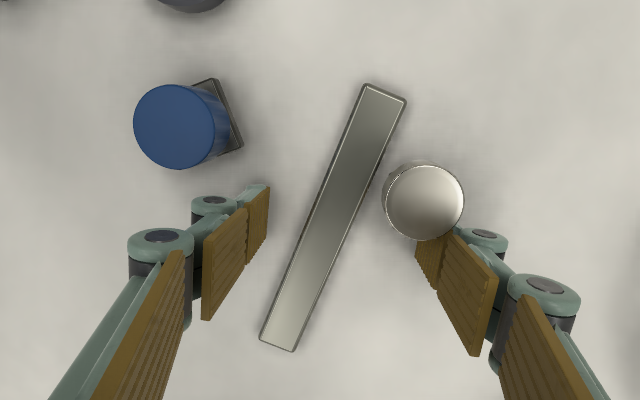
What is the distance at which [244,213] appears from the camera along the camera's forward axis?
0.167 metres

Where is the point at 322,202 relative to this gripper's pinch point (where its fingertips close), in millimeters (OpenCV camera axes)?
(-11, -17, 11)

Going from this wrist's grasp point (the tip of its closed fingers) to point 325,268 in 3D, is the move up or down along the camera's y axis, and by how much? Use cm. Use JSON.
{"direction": "down", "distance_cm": 2.2}

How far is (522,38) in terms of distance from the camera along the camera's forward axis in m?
0.191

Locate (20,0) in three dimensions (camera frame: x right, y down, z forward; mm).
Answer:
(-161, -108, 200)

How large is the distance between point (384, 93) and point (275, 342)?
0.163 m

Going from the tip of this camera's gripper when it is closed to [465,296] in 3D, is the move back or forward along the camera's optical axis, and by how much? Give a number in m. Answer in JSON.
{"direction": "back", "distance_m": 0.057}

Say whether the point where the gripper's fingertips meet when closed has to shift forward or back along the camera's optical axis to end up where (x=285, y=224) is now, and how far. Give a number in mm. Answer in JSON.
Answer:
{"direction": "forward", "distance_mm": 24}

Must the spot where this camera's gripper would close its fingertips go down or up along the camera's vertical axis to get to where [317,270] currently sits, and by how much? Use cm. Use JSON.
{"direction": "down", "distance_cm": 2.3}

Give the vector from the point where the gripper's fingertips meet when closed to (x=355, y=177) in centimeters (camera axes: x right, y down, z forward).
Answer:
(0.7, -3.1, 0.6)

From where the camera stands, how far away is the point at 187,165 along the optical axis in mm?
180

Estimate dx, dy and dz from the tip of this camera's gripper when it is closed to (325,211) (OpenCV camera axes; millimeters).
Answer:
(-9, -12, 12)

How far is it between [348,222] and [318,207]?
0.019 meters

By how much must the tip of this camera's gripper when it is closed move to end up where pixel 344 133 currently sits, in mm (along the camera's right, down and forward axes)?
(1, -54, 2)

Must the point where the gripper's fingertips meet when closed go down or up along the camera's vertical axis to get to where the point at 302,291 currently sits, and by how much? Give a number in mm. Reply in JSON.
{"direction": "down", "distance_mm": 37}

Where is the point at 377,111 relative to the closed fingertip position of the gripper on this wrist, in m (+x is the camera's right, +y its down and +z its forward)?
(0.018, -0.065, -0.003)

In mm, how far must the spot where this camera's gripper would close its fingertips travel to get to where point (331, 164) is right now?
39

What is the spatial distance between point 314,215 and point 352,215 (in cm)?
2.2

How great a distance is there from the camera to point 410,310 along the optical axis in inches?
9.14

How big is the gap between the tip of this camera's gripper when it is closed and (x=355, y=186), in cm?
2.8
